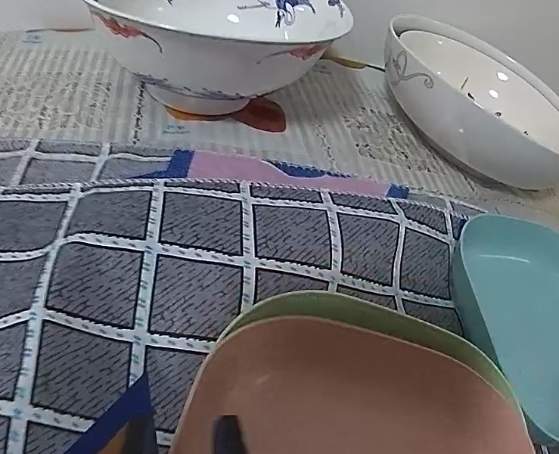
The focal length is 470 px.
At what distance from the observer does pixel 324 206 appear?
0.24 meters

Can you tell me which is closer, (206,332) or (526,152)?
(206,332)

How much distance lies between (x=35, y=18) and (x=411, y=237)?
1.142ft

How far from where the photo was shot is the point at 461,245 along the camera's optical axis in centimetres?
23.5

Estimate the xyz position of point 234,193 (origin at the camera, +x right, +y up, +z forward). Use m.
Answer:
(-0.022, 0.017, 0.230)

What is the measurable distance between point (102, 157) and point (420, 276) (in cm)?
18.6

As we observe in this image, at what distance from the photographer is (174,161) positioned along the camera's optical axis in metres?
0.25

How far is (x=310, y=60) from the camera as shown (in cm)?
26.9

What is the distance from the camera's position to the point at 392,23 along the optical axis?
1.159 ft

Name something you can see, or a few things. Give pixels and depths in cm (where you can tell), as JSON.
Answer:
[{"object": "light blue square dish", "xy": [544, 330], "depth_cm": 25.5}, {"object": "blue crane-pattern bowl", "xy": [212, 20], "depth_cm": 35.1}, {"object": "green plate", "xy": [379, 316]}, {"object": "pink plate", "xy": [341, 452], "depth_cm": 13.9}]

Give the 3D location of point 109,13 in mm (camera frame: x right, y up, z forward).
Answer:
(-82, 116, 216)

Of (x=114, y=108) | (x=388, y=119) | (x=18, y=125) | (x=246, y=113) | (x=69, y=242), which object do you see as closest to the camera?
(x=69, y=242)

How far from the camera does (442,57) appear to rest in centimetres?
41.3

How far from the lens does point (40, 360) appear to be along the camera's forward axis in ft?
0.46

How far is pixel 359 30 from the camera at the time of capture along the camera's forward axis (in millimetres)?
415

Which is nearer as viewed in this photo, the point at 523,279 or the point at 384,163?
the point at 523,279

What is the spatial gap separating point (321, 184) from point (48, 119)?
171 millimetres

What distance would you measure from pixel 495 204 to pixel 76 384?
30.0 cm
